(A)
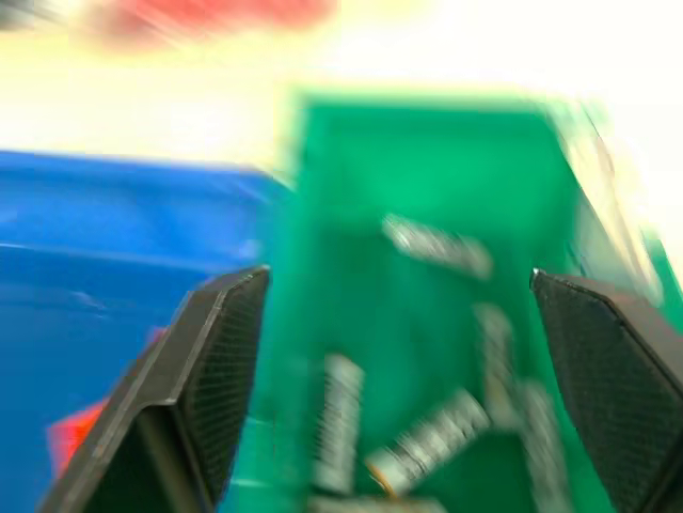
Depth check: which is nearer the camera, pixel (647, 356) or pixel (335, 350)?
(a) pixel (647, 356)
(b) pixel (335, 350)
a
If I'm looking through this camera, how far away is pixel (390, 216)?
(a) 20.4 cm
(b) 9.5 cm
a
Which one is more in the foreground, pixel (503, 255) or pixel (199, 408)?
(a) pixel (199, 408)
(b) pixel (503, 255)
a
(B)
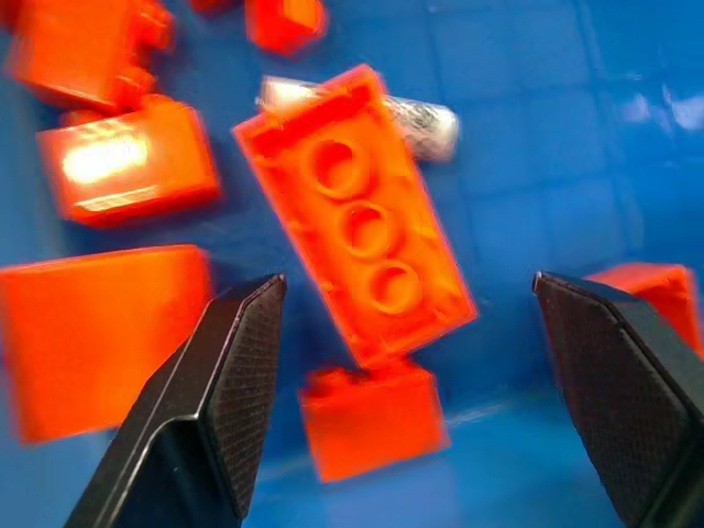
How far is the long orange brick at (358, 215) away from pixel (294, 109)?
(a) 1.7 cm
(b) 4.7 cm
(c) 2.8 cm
c
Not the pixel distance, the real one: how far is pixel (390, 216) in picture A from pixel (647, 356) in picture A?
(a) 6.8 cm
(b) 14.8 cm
b
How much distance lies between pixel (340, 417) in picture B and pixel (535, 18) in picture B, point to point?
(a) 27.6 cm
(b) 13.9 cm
b
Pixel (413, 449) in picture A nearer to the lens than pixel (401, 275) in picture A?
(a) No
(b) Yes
b
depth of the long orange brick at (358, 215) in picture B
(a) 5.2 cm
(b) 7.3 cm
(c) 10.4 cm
c
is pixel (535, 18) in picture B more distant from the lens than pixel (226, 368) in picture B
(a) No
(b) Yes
b
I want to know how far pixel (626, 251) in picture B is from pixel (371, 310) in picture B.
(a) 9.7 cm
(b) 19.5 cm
a
